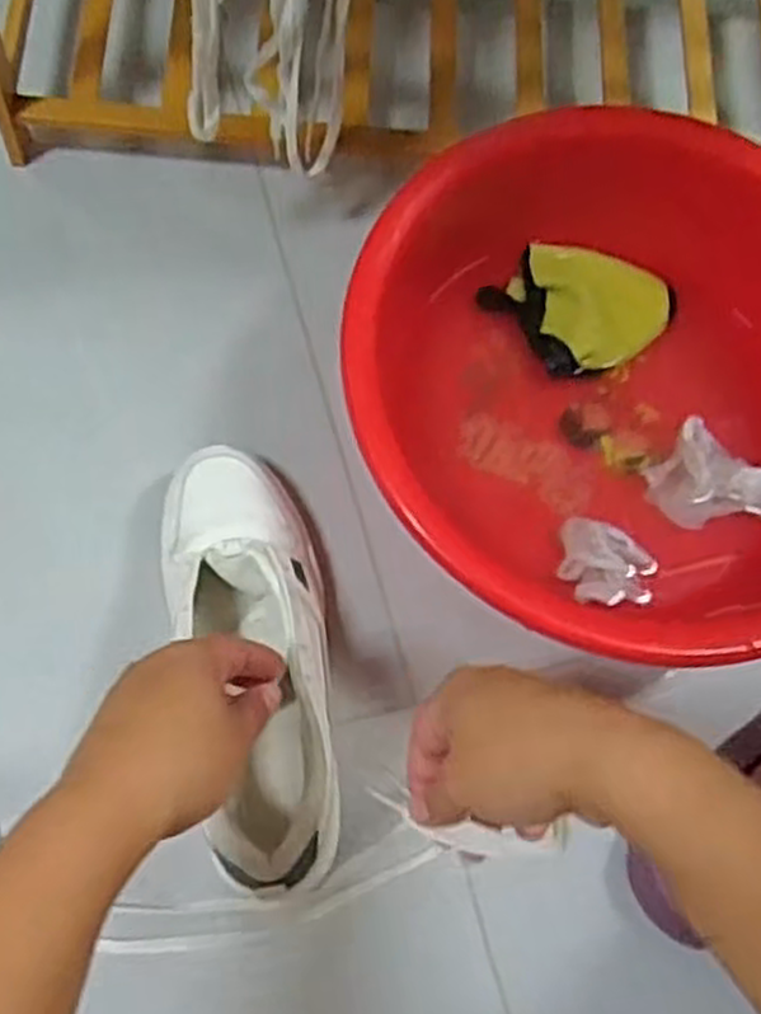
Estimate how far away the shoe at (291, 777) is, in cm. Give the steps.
Opposite edges: (221, 445), (292, 891)
Real size across the line of sight ≈ 29.0 cm
Size in the image = √((292 - 221)² + (891 - 445)²) = 452 px
Focal length ≈ 970 px
Distance = focal length × real size / size in the image = 970 × 29.0 / 452 = 62.2 cm
